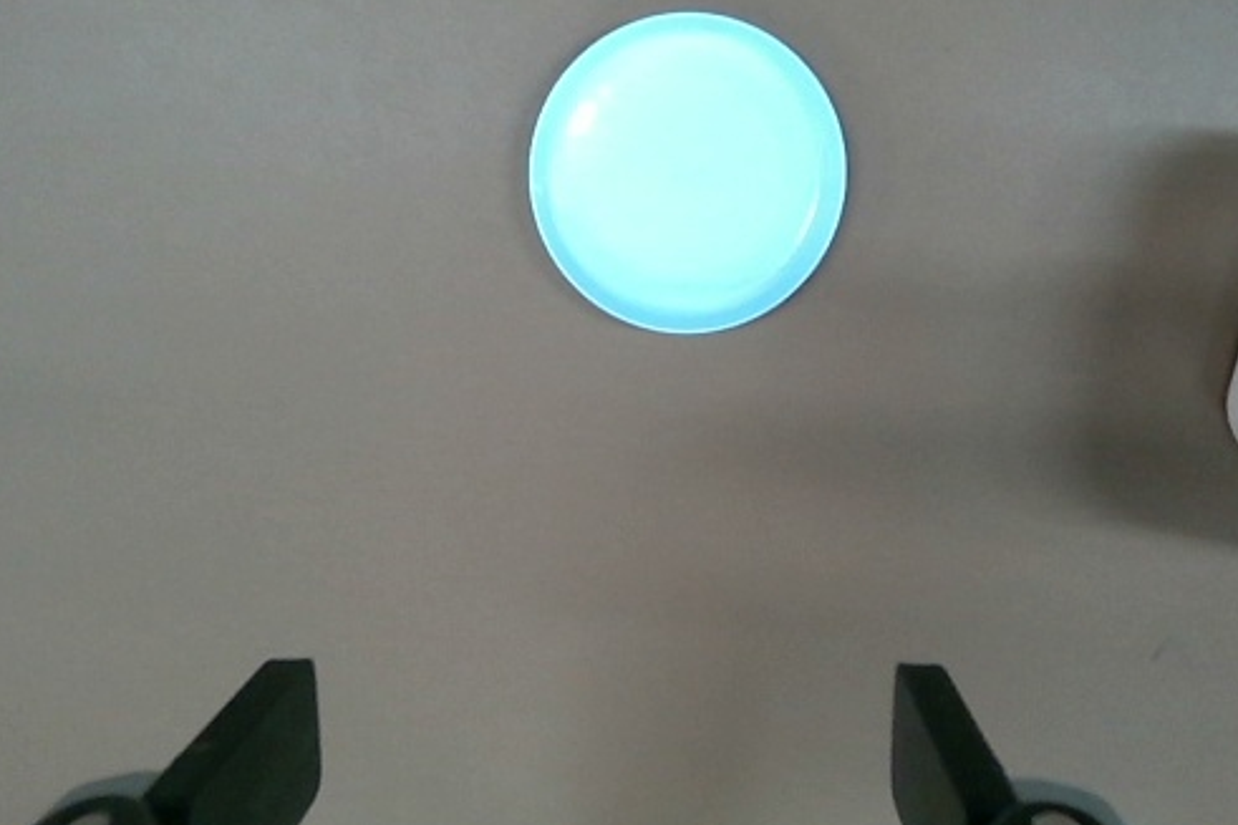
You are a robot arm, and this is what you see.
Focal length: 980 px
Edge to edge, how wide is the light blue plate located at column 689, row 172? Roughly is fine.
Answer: 186 mm.
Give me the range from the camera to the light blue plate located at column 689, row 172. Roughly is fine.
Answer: 586 mm.
